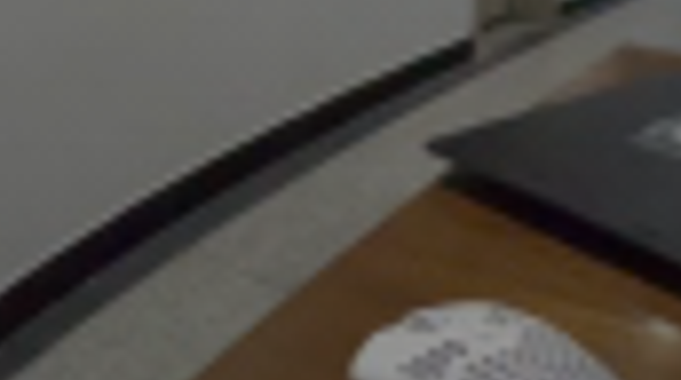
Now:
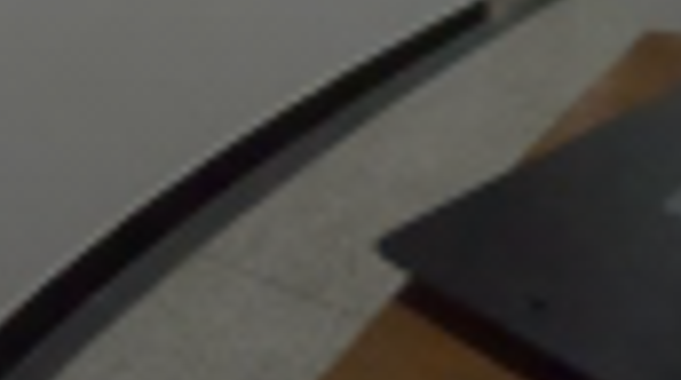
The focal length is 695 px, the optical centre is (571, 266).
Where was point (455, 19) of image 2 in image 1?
[441, 56]
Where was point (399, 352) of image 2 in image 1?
[438, 210]
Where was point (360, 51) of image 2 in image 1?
[353, 76]
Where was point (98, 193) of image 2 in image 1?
[102, 182]
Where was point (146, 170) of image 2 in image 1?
[148, 166]
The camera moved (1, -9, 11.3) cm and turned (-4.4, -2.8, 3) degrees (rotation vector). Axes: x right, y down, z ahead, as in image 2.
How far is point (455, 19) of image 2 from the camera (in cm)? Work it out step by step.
In image 1: (441, 56)
Lens distortion: too large to triangulate
Depth by eye ≈ 266.6 cm
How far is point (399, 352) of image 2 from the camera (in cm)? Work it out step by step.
In image 1: (438, 210)
Lens distortion: small
Corrected for the turn = (438, 210) rotated by (4.4, 2.8, -3) degrees = (468, 163)
Disparity in y = 163 - 352 = -189 px
Pixels from centre = 163 - 266 = -103 px
Depth = (focal length * move down - pixels from centre * move ahead) / disparity = (695 * (-9) - (-103) * 11.3) / (-189) = (-6255 - (-1163.9)) / (-189) = -5091.1 / (-189) = 26.9 cm
